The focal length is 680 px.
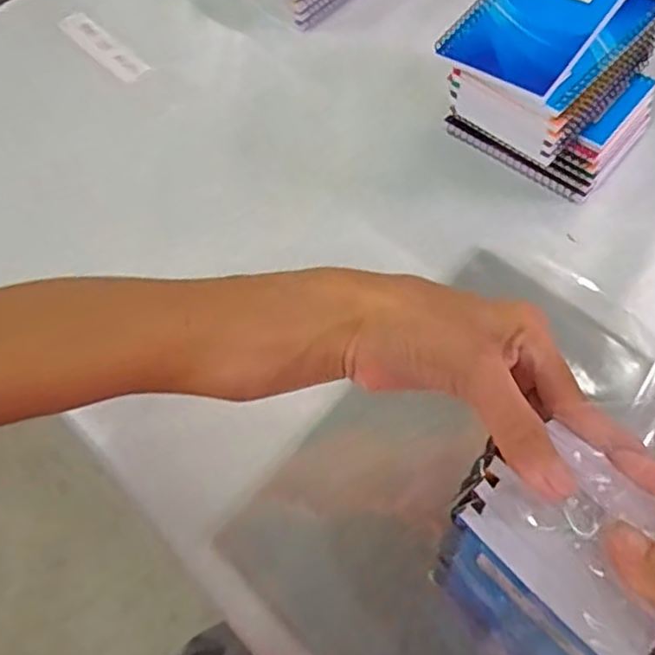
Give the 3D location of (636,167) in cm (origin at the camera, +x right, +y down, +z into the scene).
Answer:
(24.2, -12.4, 49.2)

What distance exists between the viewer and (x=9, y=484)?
139.4 centimetres

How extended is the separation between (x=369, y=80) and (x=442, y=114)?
0.252ft

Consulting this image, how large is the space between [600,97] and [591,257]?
11.5cm

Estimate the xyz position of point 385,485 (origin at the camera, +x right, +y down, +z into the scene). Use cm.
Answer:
(4.6, 11.0, 52.2)

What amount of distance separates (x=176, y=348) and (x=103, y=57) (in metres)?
0.433

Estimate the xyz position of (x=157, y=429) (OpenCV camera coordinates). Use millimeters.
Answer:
(-106, 60, 468)

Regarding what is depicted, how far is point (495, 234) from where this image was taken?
47.9cm

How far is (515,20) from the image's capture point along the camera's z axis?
42.1 centimetres

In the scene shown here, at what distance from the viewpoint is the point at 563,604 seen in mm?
260

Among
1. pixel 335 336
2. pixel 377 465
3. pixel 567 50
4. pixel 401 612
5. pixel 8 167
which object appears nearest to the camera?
pixel 335 336

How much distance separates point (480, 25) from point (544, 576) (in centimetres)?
33.1

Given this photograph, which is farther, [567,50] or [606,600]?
[567,50]

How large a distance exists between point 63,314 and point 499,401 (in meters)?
0.201

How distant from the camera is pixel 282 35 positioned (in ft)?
1.957

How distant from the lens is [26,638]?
128.5 cm

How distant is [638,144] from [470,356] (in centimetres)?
33.3

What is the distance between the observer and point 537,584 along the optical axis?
0.264 meters

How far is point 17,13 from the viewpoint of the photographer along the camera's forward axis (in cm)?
69.8

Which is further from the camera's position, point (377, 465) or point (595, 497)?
point (377, 465)

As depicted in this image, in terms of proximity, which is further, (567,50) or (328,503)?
(328,503)

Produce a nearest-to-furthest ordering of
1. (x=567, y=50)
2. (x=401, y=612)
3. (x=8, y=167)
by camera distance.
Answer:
1. (x=567, y=50)
2. (x=401, y=612)
3. (x=8, y=167)

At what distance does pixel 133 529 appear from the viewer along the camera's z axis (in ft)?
4.377
